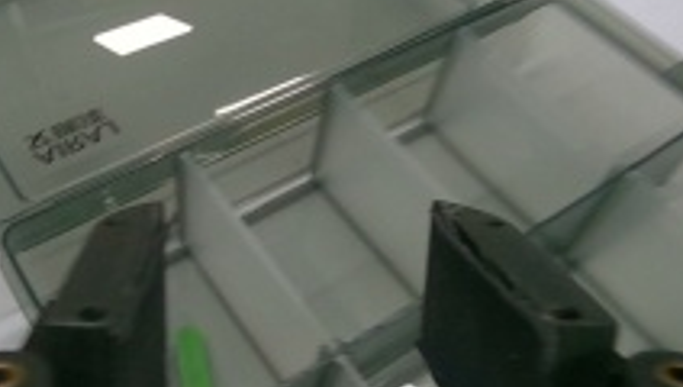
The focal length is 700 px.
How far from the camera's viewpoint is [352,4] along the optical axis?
0.276 m

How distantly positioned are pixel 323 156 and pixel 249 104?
0.037 metres

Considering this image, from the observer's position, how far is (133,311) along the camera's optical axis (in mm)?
76

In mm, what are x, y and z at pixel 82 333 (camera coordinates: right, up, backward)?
(-27, -15, -70)

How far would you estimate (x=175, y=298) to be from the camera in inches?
7.57

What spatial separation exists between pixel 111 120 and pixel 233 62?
0.057 m

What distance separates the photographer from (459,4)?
26.7cm

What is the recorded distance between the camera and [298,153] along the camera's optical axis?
8.47 inches

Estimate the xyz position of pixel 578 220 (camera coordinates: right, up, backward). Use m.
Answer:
(0.063, -0.008, -0.202)

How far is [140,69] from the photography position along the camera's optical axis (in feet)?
0.768

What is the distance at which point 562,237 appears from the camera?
8.13 inches

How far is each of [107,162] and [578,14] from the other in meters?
0.158

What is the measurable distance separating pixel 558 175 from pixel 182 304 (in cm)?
11.4

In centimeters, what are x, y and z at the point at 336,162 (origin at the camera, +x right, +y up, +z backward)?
(-0.2, 0.9, -21.0)

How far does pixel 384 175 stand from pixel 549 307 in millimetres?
117

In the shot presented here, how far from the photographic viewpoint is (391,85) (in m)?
0.223

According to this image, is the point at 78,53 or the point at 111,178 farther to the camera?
the point at 78,53

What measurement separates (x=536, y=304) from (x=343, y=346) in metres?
0.074

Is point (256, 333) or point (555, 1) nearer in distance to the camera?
point (256, 333)

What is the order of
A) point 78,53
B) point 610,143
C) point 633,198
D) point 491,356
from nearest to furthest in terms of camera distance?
1. point 491,356
2. point 633,198
3. point 78,53
4. point 610,143

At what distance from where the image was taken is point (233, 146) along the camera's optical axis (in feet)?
0.608

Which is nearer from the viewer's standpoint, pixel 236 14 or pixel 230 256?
pixel 230 256

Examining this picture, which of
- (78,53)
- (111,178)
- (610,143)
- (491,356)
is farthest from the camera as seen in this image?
(610,143)
